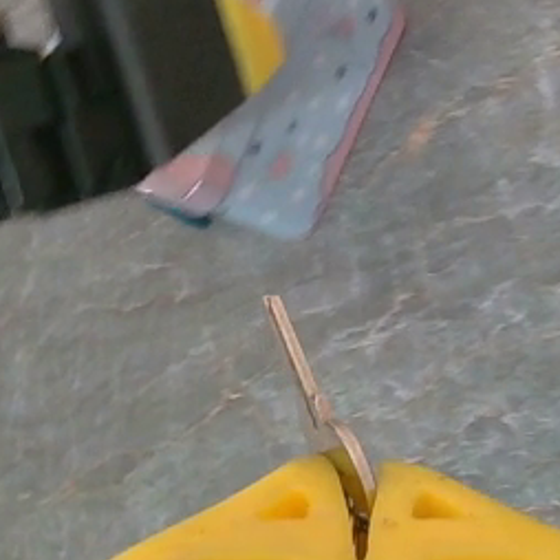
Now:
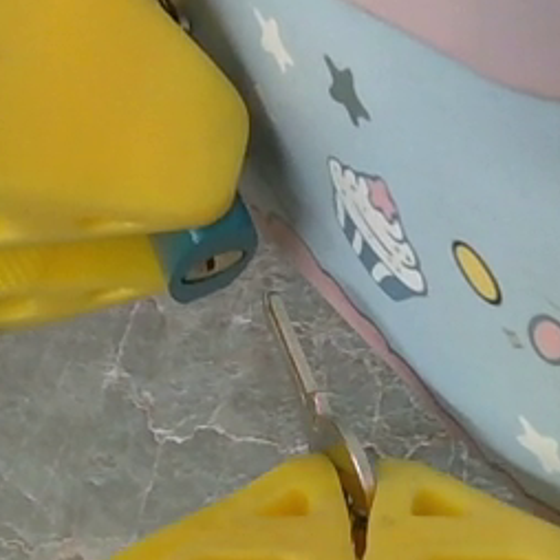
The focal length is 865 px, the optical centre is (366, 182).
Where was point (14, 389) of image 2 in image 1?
hidden
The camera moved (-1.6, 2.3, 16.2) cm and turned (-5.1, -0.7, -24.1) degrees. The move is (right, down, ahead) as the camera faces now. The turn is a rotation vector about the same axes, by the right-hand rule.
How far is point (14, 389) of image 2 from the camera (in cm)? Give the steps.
Match in image 1: hidden, so can't triangulate
Depth by eye ≈ 23.2 cm
